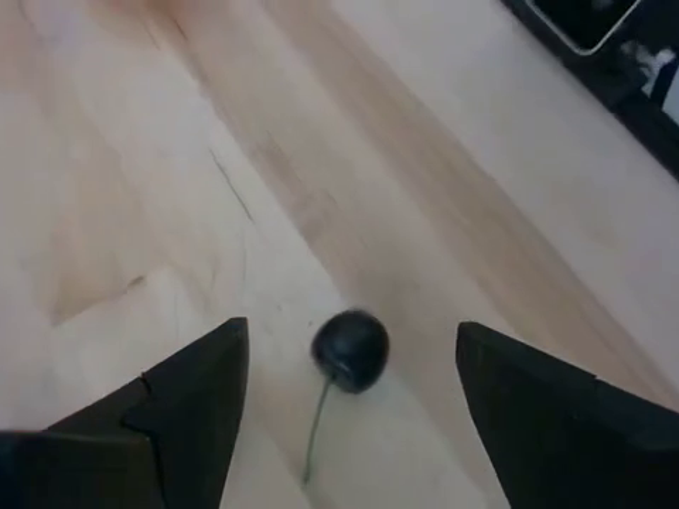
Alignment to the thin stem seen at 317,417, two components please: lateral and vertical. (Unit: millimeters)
9 millimetres to the left, 44 millimetres down
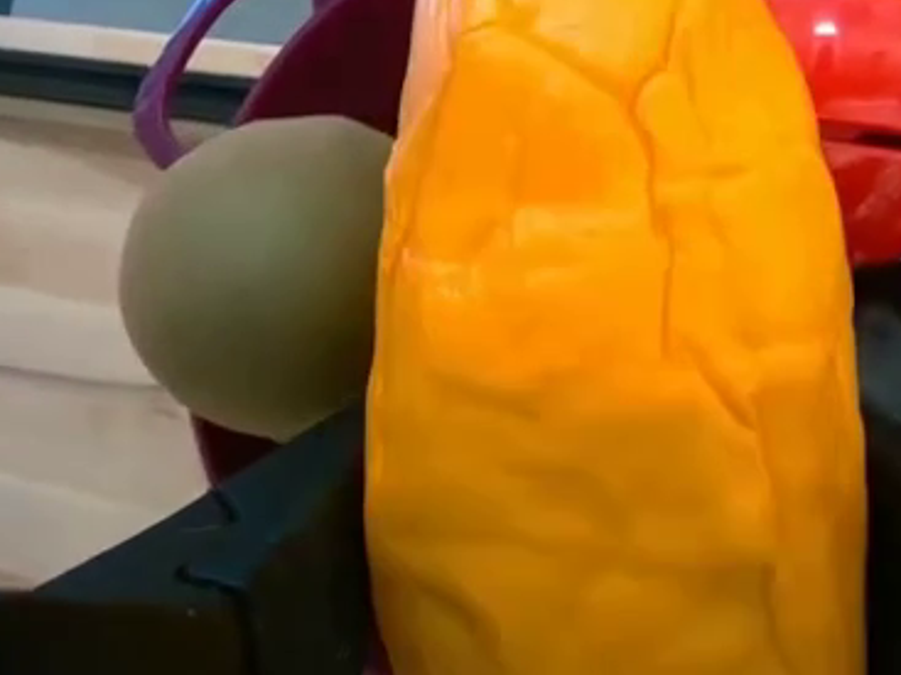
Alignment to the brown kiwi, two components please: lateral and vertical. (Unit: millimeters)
49 millimetres to the left, 19 millimetres up
